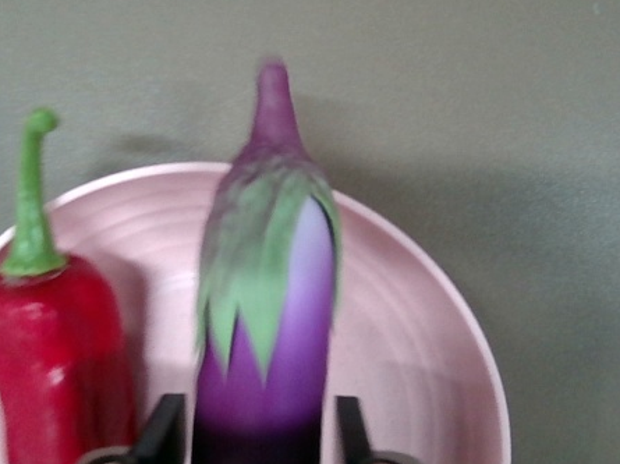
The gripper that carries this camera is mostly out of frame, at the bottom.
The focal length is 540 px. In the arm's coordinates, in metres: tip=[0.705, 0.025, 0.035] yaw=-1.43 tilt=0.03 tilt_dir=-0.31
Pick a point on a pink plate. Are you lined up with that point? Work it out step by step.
Pink plate: pixel (410, 353)
Where the gripper would land: (258, 445)
Gap right in the picture: about 0.052 m
Gap up in the picture: about 0.021 m
Picture right, in the arm's axes = (cos(yaw), sin(yaw)) = (cos(-1.43), sin(-1.43)) = (0.140, -0.990)
Picture up, in the arm's axes = (-sin(yaw), cos(yaw)) = (0.990, 0.140)
Move = gap right * picture right + gap up * picture up = 0.052 * (0.140, -0.990) + 0.021 * (0.990, 0.140) = (0.028, -0.049) m
New position = tip + move = (0.705, 0.025) + (0.028, -0.049) = (0.733, -0.024) m
Distance to move = sqrt(0.028^2 + (-0.049)^2) = 0.056 m
Lined up (within 0.02 m)? 0.056 >= 0.02, so no
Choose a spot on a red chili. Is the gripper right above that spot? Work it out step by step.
Red chili: pixel (52, 332)
Where the gripper would land: (258, 445)
Gap right in the picture: about -0.055 m
Gap up in the picture: about 0.040 m
Picture right, in the arm's axes = (cos(yaw), sin(yaw)) = (cos(-1.43), sin(-1.43)) = (0.140, -0.990)
Picture up, in the arm's axes = (-sin(yaw), cos(yaw)) = (0.990, 0.140)
Move = gap right * picture right + gap up * picture up = -0.055 * (0.140, -0.990) + 0.040 * (0.990, 0.140) = (0.032, 0.060) m
New position = tip + move = (0.705, 0.025) + (0.032, 0.060) = (0.737, 0.085) m
Distance to move = sqrt(0.032^2 + 0.060^2) = 0.068 m
Lined up (within 0.02 m)? 0.068 >= 0.02, so no
